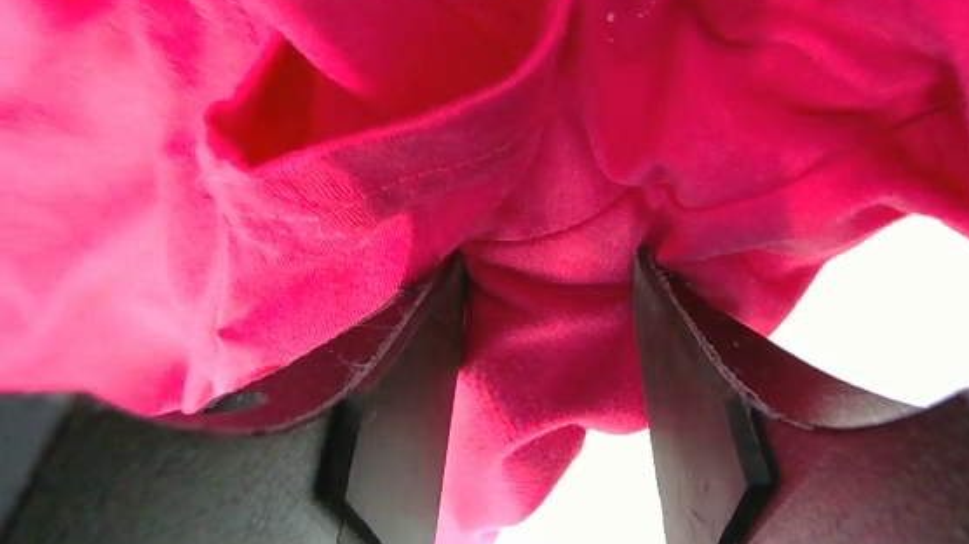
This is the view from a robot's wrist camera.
lateral delta fingertips to the red cloth near (354,14)
(Unit: inches) Just the number. Count right as positive. -1.1
